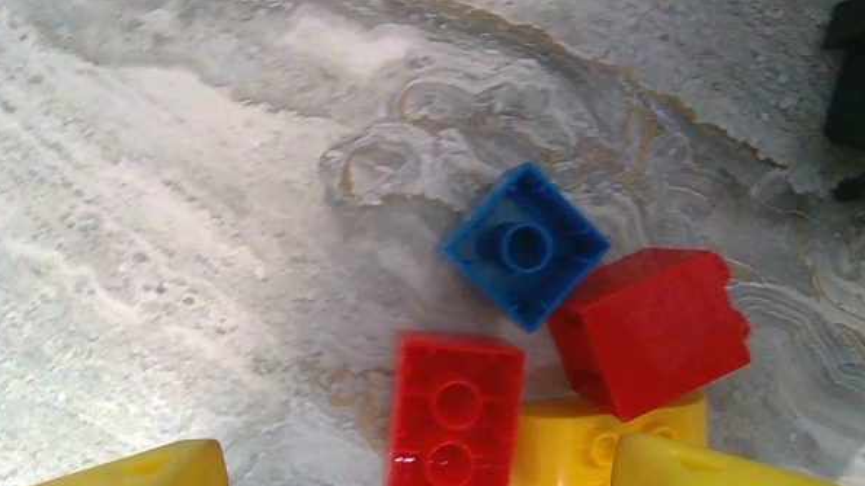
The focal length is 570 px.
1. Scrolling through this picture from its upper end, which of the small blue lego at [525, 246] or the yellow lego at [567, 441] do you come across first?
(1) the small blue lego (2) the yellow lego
1
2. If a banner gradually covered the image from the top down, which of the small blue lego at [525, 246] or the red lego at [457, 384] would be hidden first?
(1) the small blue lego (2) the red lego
1
